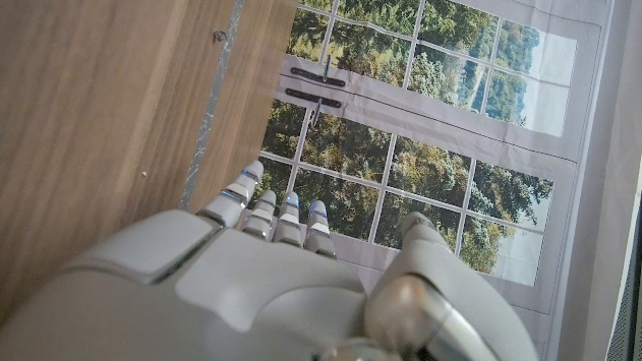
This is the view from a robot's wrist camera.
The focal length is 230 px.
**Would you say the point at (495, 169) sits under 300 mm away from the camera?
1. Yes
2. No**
2

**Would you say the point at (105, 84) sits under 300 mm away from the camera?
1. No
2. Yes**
2

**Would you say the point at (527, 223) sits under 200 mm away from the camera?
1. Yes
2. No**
2

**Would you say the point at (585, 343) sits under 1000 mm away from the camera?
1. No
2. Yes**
2

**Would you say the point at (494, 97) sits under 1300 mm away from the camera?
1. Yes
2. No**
1

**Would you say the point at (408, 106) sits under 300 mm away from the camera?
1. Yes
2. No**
2

